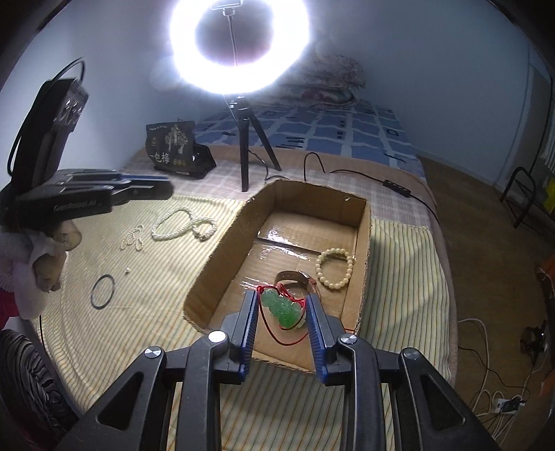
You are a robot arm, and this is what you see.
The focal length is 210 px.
When point (436, 362) and point (333, 103) are compared by camera distance, the farther is point (333, 103).
The Euclidean distance from point (382, 252) to point (320, 163) measures 301 mm.
Measured from the camera, the closer of point (382, 252) and point (320, 163) is point (382, 252).
Of point (142, 190) and point (319, 256), the one nearer the lens is point (142, 190).
The camera is separated from point (154, 258) by 327 mm.
